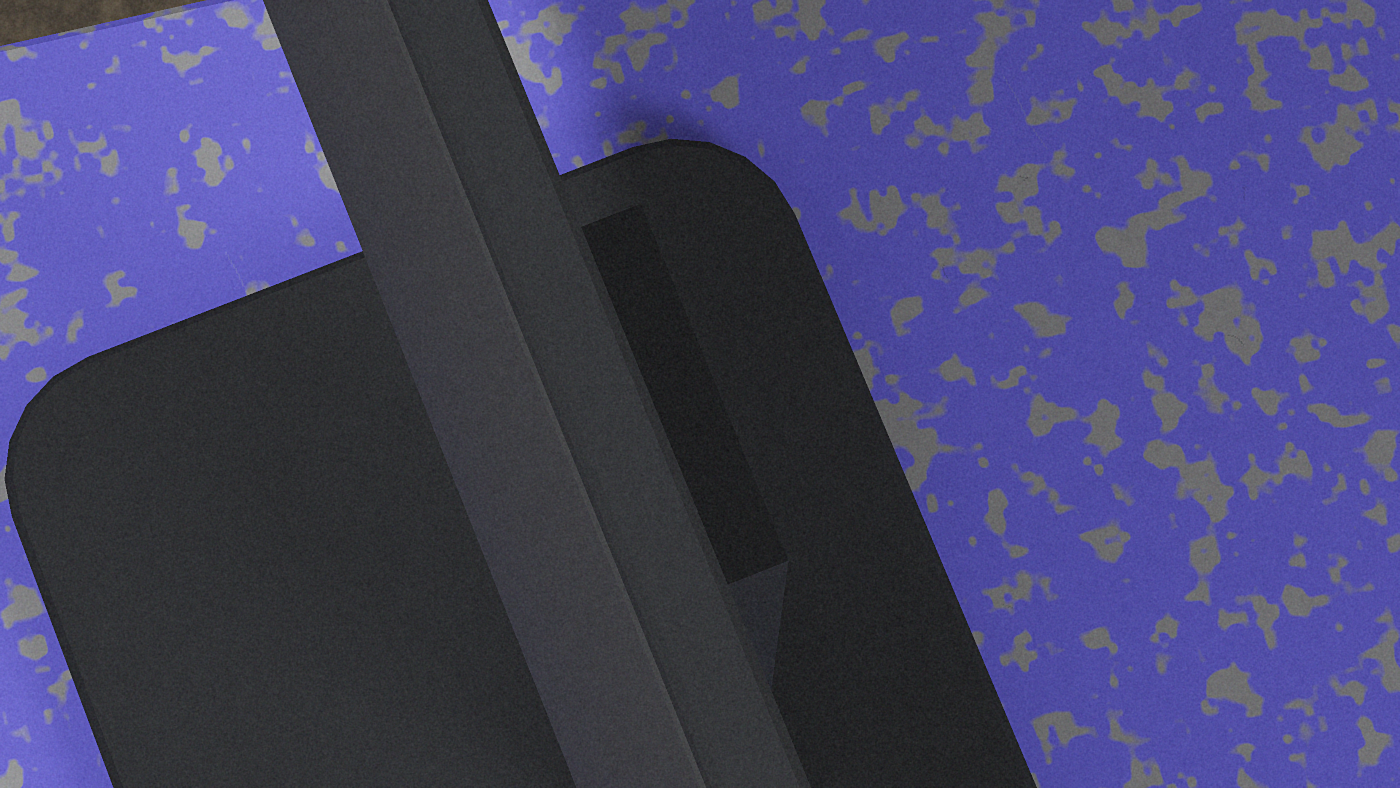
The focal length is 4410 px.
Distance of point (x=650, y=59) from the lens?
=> Estimated at 36.1 inches.
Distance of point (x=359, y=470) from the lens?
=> Estimated at 34.9 inches.
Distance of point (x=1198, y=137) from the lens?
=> Estimated at 36.0 inches.
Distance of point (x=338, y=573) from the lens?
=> Estimated at 34.7 inches.
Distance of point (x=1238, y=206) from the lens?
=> Estimated at 35.9 inches.
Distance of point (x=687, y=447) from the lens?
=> Estimated at 24.1 inches.
